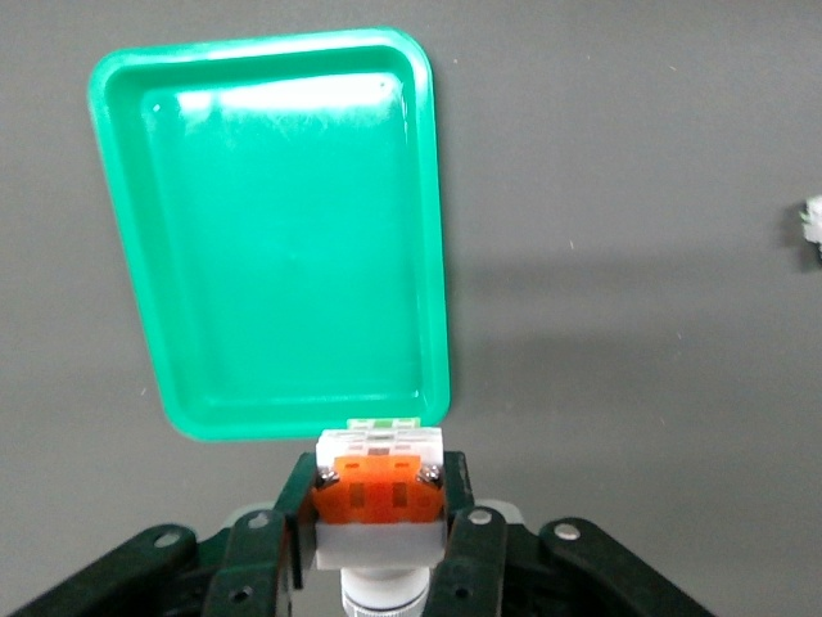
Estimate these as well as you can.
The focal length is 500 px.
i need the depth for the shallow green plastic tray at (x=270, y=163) 415 mm
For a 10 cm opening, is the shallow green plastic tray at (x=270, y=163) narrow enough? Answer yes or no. no
